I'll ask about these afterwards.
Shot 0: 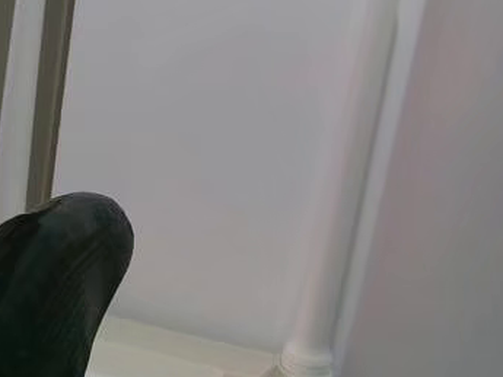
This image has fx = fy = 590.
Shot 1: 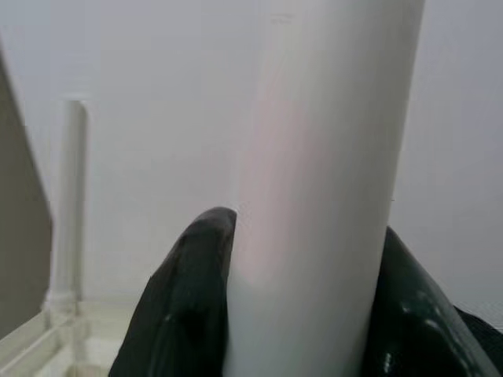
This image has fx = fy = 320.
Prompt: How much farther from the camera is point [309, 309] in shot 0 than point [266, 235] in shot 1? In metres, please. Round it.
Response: 0.52 m.

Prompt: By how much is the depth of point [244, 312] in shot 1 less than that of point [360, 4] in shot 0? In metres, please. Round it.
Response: 0.46 m.

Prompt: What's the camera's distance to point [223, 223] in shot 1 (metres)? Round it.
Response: 0.07 m.

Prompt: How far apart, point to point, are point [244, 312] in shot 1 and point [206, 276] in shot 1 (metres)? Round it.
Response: 0.01 m.

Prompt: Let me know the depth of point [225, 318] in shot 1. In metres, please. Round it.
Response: 0.06 m.

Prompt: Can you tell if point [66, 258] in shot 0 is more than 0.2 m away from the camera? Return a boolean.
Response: False

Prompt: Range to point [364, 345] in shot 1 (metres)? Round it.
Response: 0.06 m.

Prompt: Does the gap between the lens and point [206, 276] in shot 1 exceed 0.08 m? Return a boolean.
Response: False

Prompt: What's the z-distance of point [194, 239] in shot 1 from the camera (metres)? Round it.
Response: 0.07 m.

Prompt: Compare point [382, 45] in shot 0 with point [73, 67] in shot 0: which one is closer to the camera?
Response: Point [382, 45] in shot 0.

